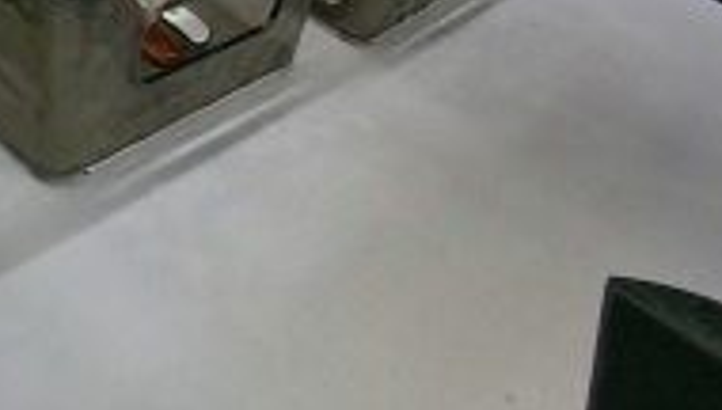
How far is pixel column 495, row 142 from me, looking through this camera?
39.7 centimetres
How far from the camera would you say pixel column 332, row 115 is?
37.3 centimetres
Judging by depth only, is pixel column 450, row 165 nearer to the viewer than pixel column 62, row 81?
no
